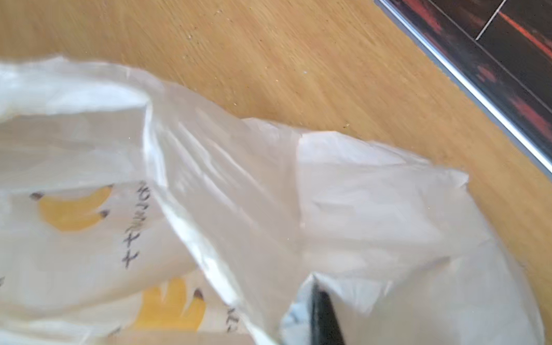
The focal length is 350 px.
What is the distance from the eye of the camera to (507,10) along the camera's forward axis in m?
0.410

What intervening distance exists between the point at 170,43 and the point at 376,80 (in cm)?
27.1

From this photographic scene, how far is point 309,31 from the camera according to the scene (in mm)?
474

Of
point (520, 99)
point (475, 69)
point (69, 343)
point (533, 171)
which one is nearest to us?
point (69, 343)

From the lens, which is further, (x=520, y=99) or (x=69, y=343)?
(x=520, y=99)

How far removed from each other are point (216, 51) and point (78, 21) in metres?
0.166

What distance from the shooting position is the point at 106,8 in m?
0.430

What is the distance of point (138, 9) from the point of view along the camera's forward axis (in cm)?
43.7

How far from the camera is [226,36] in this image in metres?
0.443

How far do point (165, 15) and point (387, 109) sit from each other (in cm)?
31.0

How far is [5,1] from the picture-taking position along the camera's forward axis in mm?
408

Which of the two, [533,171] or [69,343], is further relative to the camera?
[533,171]

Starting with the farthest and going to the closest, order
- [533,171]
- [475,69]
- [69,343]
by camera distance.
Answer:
[475,69]
[533,171]
[69,343]

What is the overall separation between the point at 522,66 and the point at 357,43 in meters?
0.222

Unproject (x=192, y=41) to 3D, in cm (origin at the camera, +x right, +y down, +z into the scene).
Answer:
(-10.4, -15.6, 42.9)

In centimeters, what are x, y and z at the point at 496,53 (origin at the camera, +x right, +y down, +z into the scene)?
(31.2, -15.7, 45.2)

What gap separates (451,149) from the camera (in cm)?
42.1

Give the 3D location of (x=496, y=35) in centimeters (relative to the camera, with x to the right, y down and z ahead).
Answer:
(30.5, -17.7, 43.9)

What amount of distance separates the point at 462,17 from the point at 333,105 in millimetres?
248

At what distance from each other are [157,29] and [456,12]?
42.3 centimetres

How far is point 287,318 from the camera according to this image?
169 millimetres

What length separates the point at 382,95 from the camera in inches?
17.33
